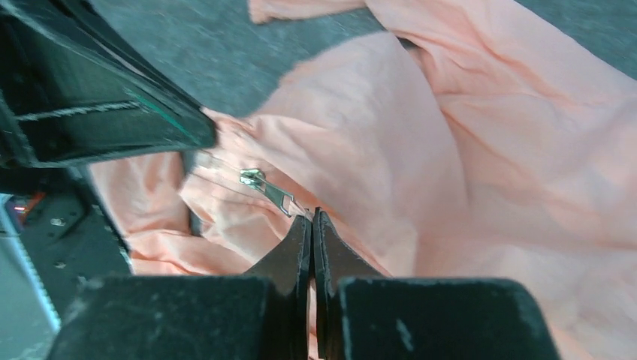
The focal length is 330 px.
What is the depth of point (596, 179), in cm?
26.8
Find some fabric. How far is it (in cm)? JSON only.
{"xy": [511, 175], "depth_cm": 28.9}
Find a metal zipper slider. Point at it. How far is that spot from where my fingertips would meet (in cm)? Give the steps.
Where the fingertips would meet: at (313, 217), depth ≈ 15.0 cm
Metal zipper slider: at (253, 176), depth ≈ 15.3 cm
Forward = object depth - fingertip depth = 15.3 - 15.0 = 0.3 cm
Right of the fingertips ≈ -2.8 cm
Down from the fingertips ≈ -1.9 cm
Distance = √(forward² + right² + down²) = √(0.3² + (-2.8)² + (-1.9)²) = 3.4 cm
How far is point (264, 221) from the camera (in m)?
0.16
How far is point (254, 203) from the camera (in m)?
0.16
